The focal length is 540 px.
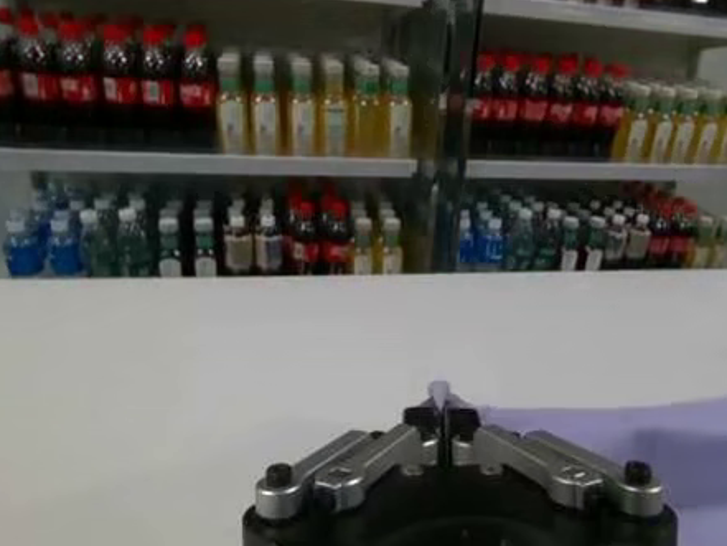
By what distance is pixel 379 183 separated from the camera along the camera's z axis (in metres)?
1.460

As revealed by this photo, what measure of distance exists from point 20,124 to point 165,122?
264 millimetres

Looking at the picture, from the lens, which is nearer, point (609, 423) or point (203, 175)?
point (609, 423)

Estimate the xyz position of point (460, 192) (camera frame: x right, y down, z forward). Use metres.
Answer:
(0.218, -0.178, 1.187)

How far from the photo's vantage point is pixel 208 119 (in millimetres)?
1152

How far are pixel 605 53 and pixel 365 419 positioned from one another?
1.618m

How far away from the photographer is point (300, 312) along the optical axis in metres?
0.404

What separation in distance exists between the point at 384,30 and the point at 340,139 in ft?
1.320

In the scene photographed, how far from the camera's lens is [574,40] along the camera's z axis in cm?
150.8

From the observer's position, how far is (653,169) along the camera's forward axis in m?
1.323

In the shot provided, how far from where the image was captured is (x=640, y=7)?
1231 millimetres

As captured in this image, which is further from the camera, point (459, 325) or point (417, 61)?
point (417, 61)

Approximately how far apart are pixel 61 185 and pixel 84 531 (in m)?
1.324

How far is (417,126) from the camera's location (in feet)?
3.925

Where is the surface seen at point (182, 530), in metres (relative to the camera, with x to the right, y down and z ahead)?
(-0.077, 0.109, 0.235)

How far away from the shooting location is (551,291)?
46.0 centimetres

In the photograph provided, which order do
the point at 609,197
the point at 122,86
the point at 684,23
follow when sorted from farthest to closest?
the point at 609,197
the point at 684,23
the point at 122,86

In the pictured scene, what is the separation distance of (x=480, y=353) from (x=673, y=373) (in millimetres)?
133

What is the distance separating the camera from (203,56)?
1112mm

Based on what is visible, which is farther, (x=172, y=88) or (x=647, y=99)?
(x=647, y=99)

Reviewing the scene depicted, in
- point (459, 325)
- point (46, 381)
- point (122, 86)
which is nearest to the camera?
point (46, 381)

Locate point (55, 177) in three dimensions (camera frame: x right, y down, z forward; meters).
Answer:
(-0.750, -0.233, 1.387)

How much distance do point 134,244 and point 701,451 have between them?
1.153 meters
